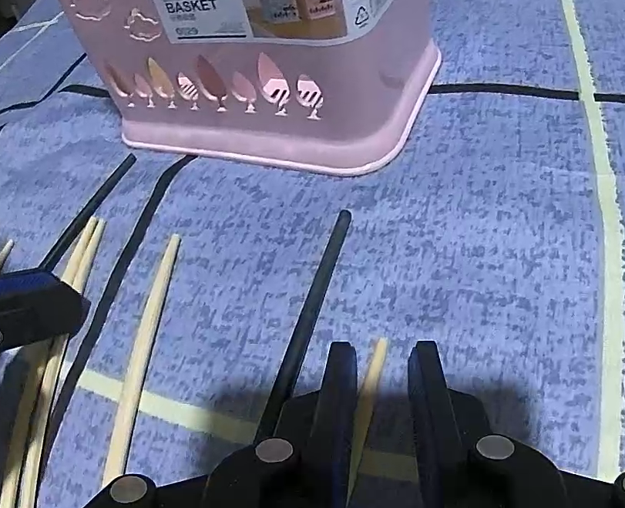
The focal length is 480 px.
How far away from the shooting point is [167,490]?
7.5 centimetres

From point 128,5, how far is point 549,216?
0.17 m

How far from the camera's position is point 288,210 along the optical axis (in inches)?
6.63

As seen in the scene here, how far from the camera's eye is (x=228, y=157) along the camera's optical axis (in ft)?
0.63

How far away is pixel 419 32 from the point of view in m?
0.18

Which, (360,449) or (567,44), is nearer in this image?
(360,449)

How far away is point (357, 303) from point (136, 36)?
13.2cm

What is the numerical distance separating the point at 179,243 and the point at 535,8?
0.733 ft

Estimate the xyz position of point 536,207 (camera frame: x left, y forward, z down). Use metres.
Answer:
(-0.073, 0.143, -0.015)

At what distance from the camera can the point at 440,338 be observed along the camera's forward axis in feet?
0.42

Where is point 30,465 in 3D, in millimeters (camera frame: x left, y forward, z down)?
(101, 132, 73)

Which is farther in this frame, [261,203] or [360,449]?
[261,203]

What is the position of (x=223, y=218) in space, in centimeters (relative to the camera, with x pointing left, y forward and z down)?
(3.3, 17.4, -1.3)

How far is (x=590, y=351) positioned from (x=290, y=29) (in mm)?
131

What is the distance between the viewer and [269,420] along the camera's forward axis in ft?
0.41

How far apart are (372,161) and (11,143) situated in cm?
22.9

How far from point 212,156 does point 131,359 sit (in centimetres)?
9.2

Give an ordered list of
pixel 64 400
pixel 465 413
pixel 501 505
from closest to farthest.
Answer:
pixel 501 505
pixel 465 413
pixel 64 400

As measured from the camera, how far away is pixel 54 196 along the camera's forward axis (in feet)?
0.70

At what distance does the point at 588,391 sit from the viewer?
0.351ft

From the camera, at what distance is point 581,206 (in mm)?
139

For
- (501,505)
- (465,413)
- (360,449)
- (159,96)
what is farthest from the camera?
(159,96)
